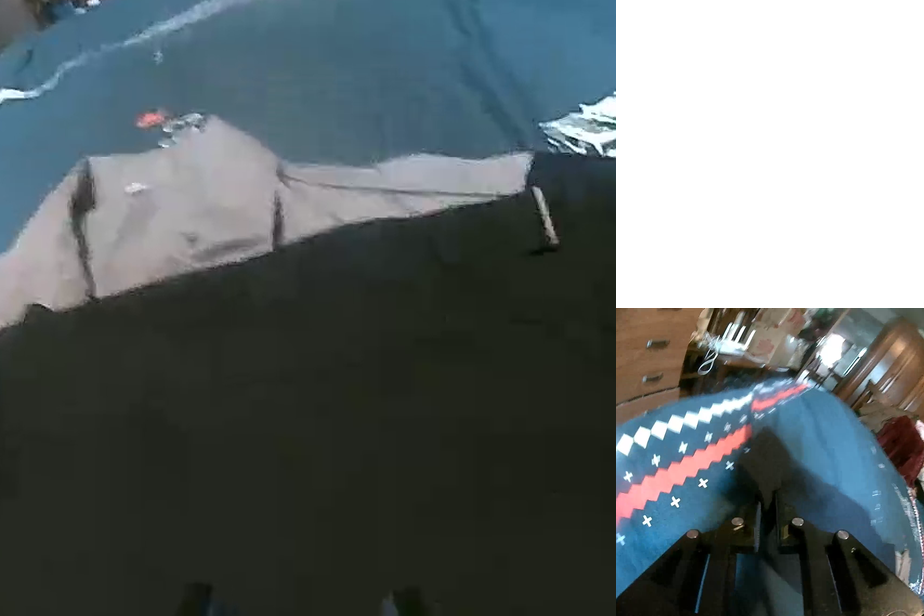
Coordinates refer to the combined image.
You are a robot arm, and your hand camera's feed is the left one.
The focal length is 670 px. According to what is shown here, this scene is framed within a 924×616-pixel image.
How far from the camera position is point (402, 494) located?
0.198 m

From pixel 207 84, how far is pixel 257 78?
51 millimetres

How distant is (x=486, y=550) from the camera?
0.175m

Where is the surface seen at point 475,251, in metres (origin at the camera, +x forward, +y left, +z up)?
(0.263, -0.067, 0.024)

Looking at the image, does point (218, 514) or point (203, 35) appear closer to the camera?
point (218, 514)

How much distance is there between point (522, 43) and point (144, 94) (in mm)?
319

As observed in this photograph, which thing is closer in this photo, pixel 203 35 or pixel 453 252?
pixel 453 252

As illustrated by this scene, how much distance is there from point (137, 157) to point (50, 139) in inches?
7.80

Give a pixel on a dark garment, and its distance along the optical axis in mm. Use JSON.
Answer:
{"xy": [303, 408], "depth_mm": 234}

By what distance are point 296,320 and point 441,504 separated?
0.102 m

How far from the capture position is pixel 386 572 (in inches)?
7.11

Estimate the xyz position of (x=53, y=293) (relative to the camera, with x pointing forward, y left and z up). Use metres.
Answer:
(0.348, 0.137, 0.012)

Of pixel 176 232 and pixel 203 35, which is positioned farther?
pixel 203 35

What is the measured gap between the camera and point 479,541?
0.178m

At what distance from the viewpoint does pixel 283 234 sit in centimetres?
32.6

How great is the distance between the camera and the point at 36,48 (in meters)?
0.977

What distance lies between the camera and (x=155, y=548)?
0.698 ft

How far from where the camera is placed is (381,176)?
0.334 m
